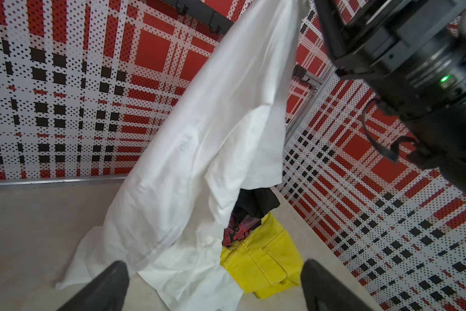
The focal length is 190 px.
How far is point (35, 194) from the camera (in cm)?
43.0
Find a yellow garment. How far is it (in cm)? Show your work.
Pixel: (263, 262)
Edges: (238, 283), (293, 242)
Span in the image = sqrt((293 - 238)^2 + (283 - 242)^2) = 69 px
True span: about 18.5 cm
Depth = focal length * true span / span in the image = 190 * 18.5 / 69 = 50.9 cm
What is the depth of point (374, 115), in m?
0.669
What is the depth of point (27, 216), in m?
0.389
